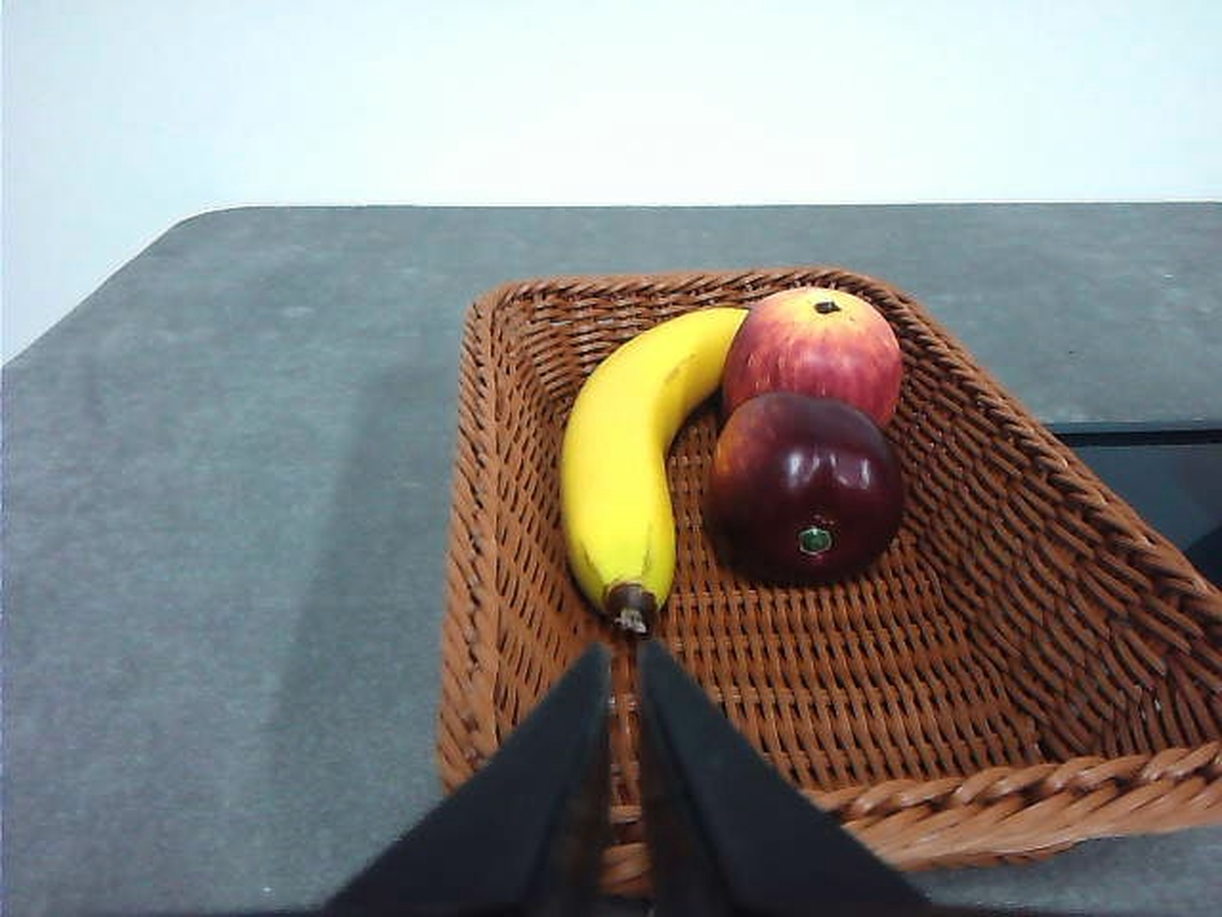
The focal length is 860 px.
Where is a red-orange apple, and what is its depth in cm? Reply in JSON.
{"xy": [812, 350], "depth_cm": 31.9}
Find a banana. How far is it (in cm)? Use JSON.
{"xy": [619, 459], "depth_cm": 29.1}
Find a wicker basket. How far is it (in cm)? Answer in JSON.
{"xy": [499, 574], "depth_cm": 23.8}
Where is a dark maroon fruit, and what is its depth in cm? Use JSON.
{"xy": [804, 482], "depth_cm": 27.2}
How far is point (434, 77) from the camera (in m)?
0.652
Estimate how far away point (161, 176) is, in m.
0.672
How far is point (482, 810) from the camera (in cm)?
8.0
